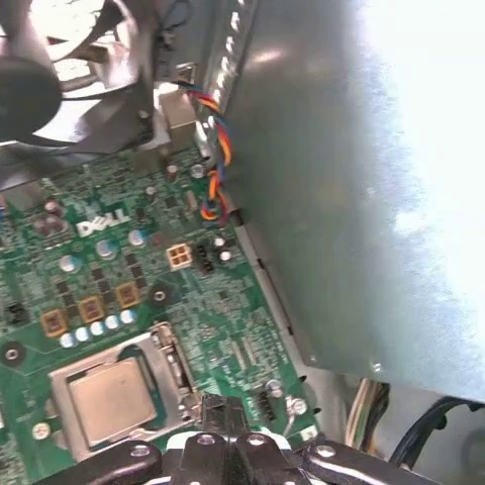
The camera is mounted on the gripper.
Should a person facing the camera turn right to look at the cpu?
yes
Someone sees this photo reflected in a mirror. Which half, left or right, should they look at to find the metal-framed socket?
right
